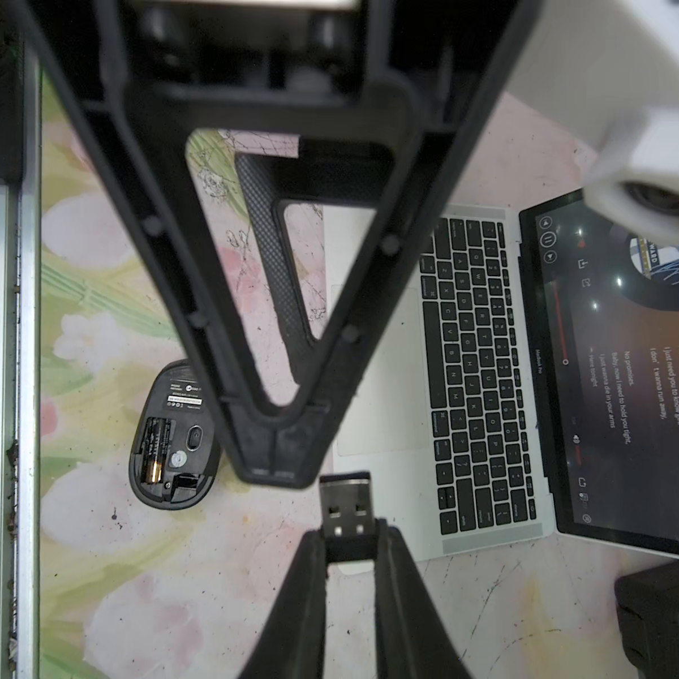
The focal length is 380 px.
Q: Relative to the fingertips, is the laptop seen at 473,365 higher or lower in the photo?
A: Higher.
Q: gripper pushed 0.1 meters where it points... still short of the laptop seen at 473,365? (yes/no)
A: Yes.
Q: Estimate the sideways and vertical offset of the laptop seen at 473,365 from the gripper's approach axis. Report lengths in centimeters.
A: 12 centimeters to the right and 10 centimeters down.
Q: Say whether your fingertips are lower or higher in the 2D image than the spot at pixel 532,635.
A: Higher.
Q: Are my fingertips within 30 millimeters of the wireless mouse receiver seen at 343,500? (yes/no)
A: Yes.
